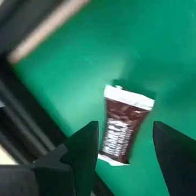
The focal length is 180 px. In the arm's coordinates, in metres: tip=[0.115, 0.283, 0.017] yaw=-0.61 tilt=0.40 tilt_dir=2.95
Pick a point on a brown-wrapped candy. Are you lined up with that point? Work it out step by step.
Brown-wrapped candy: at (122, 126)
Going straight down, the gripper lands at: (134, 117)
Error right in the image ≈ -0.009 m
Error up in the image ≈ -0.010 m
Image right, in the arm's axes = (cos(yaw), sin(yaw)) = (cos(-0.61), sin(-0.61)) = (0.820, -0.573)
Image up, in the arm's axes = (-sin(yaw), cos(yaw)) = (0.573, 0.820)
Move = error right × image right + error up × image up = -0.009 × (0.820, -0.573) + (-0.010) × (0.573, 0.820) = (-0.013, -0.003) m
New position = tip + move = (0.115, 0.283) + (-0.013, -0.003) = (0.102, 0.280) m
Length of the move = √((-0.013)² + (-0.003)²) = 0.013 m
Lined up (within 0.02 m)? 0.013 < 0.02, so yes
